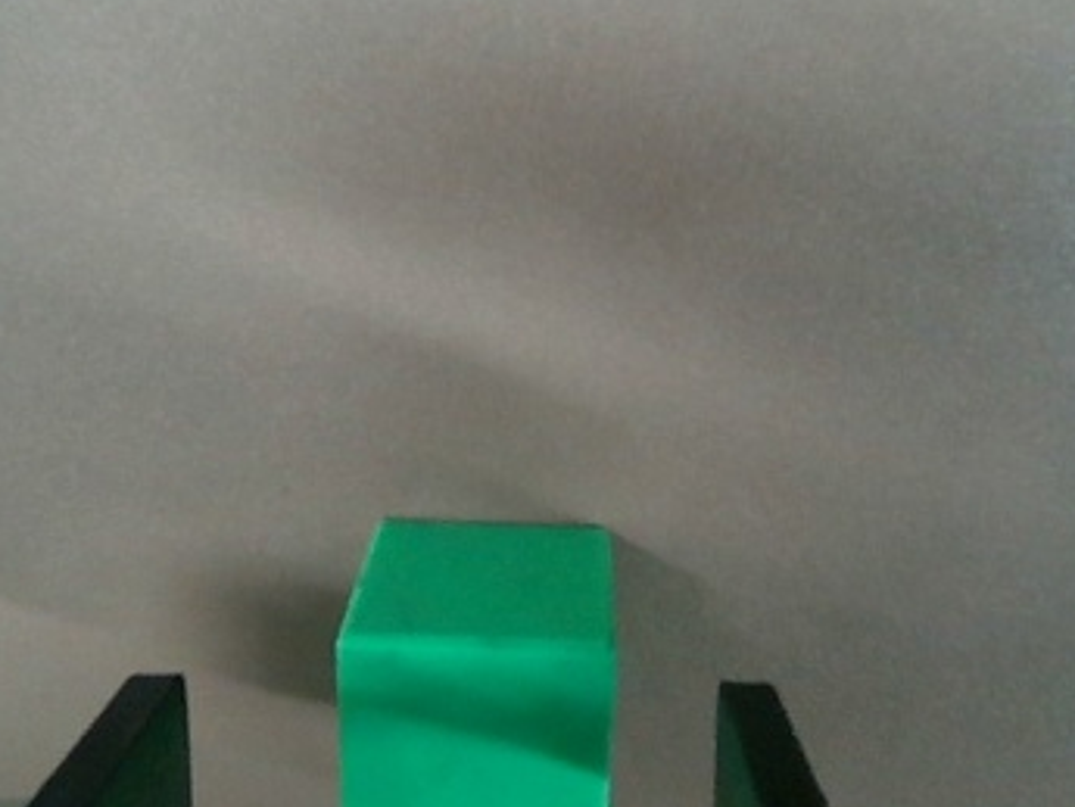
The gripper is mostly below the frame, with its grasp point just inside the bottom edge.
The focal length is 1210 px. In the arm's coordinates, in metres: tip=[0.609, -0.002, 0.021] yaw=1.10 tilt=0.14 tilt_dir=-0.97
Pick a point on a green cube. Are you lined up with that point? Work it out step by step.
Green cube: pixel (478, 693)
Spot straight below the gripper: (451, 781)
Gap right in the image ≈ 0.007 m
Gap up in the image ≈ 0.025 m
Image right, in the arm's axes = (cos(yaw), sin(yaw)) = (cos(1.10), sin(1.10)) = (0.454, 0.891)
Image up, in the arm's axes = (-sin(yaw), cos(yaw)) = (-0.891, 0.454)
Move = gap right * image right + gap up * image up = 0.007 * (0.454, 0.891) + 0.025 * (-0.891, 0.454) = (-0.019, 0.018) m
Target = tip + move = (0.609, -0.002) + (-0.019, 0.018) = (0.590, 0.016) m
Length of the move = sqrt((-0.019)^2 + 0.018^2) = 0.026 m
Lined up (within 0.02 m)? 0.026 >= 0.02, so no
